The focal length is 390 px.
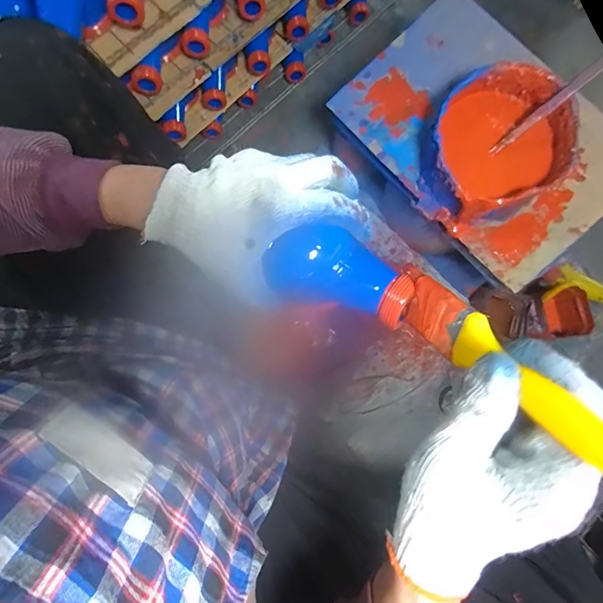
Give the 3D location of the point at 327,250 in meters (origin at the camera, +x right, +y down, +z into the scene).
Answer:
(0.020, -0.039, 0.300)

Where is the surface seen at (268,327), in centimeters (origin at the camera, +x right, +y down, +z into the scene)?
(-6.3, 5.0, 75.1)

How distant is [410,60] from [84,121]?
443 millimetres

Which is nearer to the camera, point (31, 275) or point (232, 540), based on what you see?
point (232, 540)

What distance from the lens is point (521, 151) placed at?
1.653 feet

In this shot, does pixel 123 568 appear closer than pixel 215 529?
Yes

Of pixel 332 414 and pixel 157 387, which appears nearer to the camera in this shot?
pixel 157 387

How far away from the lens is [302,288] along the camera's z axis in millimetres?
309

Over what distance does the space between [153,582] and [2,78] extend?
0.385m

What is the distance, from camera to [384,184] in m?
0.745

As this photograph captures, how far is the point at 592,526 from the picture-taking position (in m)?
0.611

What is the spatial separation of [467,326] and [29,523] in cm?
22.4

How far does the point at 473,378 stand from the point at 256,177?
0.182 meters

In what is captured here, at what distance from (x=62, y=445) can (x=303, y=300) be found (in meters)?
0.183

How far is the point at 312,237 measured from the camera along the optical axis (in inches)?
11.67

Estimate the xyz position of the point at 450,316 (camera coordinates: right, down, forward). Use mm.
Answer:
(90, 9, 239)

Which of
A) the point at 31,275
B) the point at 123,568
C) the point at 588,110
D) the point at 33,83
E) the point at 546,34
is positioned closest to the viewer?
the point at 123,568

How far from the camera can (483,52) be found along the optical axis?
546 mm

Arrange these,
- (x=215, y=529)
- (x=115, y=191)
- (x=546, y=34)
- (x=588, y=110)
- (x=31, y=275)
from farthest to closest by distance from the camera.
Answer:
(x=546, y=34) > (x=31, y=275) > (x=588, y=110) > (x=115, y=191) > (x=215, y=529)

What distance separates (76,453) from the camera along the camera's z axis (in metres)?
0.194

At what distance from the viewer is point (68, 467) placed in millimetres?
185

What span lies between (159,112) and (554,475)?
0.681 m

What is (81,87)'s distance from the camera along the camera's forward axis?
1.161 ft
